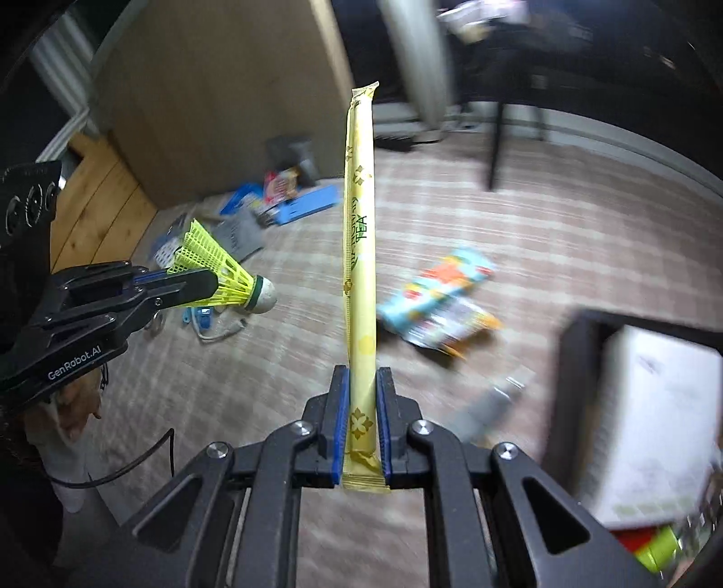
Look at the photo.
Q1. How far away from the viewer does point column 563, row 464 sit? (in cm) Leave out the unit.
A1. 11.2

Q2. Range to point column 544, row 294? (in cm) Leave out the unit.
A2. 20.5

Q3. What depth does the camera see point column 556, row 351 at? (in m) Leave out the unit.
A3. 0.181

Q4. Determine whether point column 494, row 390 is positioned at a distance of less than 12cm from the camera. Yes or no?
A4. No.

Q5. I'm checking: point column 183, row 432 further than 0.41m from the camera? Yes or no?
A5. No.

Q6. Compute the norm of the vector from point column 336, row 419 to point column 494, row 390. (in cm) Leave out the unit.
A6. 14.7

